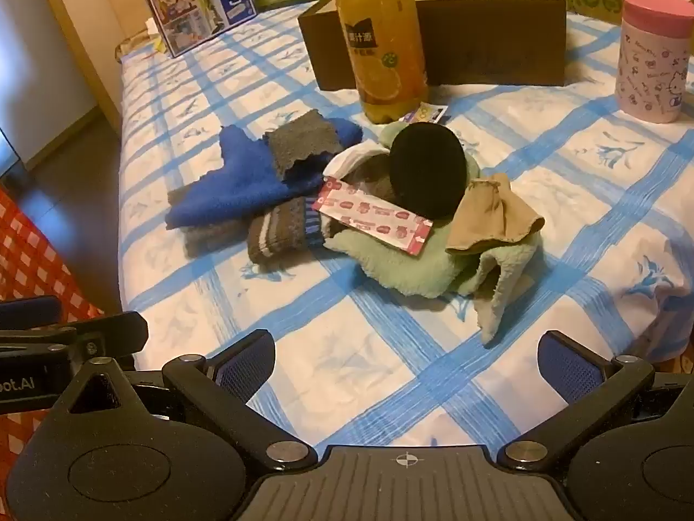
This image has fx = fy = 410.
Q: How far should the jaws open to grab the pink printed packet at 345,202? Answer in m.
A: 0.028 m
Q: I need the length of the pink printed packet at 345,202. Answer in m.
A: 0.090 m
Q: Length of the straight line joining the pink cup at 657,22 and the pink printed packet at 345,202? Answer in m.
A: 0.352 m
